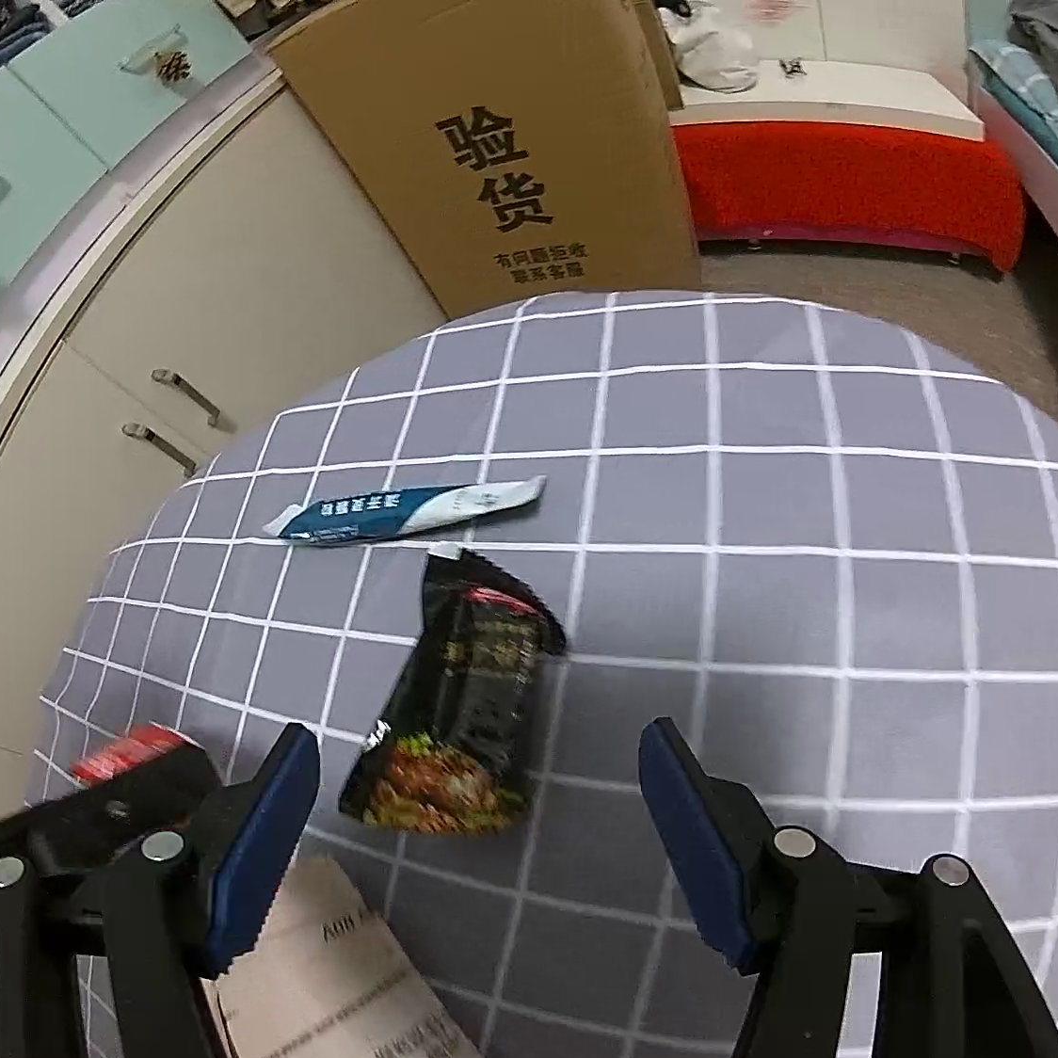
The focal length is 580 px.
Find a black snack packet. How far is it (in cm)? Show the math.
Location: (476, 679)
Endpoints: (421, 833), (516, 579)
Apparent size = √((516 - 421)² + (833 - 579)²) = 271 px
True size ≈ 7.3 cm
Distance from the camera = focal length · true size / apparent size = 580 · 7.3 / 271 = 15.6 cm
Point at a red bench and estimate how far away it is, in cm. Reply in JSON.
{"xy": [835, 188], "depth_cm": 78.0}
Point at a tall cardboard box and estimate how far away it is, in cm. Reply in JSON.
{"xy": [522, 161], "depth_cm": 65.6}
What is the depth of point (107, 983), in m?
0.18
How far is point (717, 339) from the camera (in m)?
0.18
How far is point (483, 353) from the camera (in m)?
0.22
